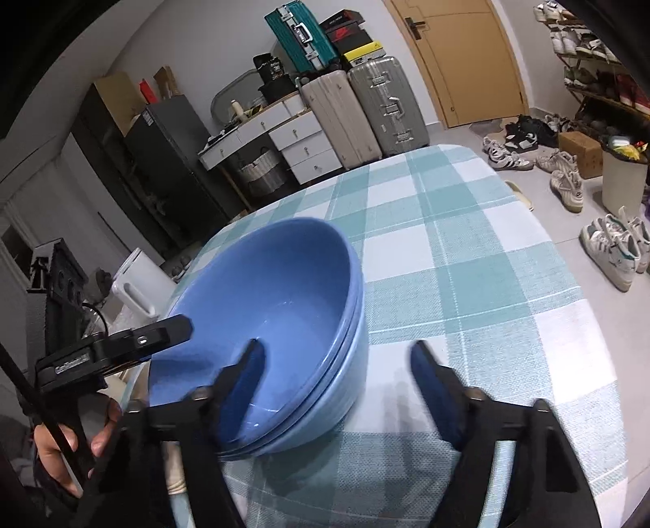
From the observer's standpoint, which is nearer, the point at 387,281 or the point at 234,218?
the point at 387,281

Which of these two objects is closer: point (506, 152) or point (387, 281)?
point (387, 281)

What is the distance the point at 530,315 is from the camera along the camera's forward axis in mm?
162

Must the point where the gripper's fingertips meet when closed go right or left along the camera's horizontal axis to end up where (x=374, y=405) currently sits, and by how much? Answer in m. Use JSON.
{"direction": "right", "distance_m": 0.029}

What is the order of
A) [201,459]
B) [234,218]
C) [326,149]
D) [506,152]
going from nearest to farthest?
[201,459] → [506,152] → [326,149] → [234,218]

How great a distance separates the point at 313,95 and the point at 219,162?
1028 mm

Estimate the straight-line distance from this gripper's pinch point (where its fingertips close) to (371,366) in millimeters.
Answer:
94

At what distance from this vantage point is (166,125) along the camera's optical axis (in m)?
1.54

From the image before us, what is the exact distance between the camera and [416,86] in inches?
66.02

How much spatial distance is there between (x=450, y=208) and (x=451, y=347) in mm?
203

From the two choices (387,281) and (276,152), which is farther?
(276,152)

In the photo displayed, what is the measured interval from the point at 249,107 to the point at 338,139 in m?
0.87

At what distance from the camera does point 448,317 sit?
20.4 cm

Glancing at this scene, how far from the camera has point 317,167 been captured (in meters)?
1.87

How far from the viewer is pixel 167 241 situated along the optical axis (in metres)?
2.62

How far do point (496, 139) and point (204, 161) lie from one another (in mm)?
2442

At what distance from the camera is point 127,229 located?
2.42 metres

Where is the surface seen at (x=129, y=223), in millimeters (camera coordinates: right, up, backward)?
(-2731, 740, -2366)

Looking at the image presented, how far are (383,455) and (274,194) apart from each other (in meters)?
2.16

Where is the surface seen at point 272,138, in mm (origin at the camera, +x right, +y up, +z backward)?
(-505, 1122, -1694)

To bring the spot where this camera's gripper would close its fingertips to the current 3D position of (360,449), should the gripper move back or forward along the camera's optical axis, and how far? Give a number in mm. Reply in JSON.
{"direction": "forward", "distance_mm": 31}

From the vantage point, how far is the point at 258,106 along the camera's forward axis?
156.3cm

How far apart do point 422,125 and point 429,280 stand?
177.3cm

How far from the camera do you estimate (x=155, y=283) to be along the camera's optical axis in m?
0.66

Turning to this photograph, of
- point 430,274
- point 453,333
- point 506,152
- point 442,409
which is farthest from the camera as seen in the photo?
point 506,152

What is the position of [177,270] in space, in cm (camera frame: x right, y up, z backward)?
(-166.8, 9.9, -222.2)

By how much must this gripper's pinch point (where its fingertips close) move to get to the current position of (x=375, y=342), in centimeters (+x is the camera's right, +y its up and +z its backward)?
(3.5, -2.1, -9.5)
